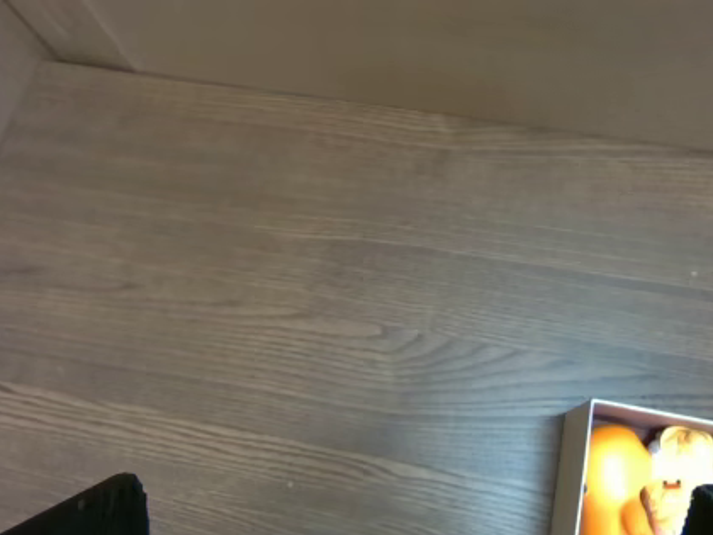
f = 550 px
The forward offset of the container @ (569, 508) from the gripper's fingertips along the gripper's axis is 246 mm.
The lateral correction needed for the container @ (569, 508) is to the right.
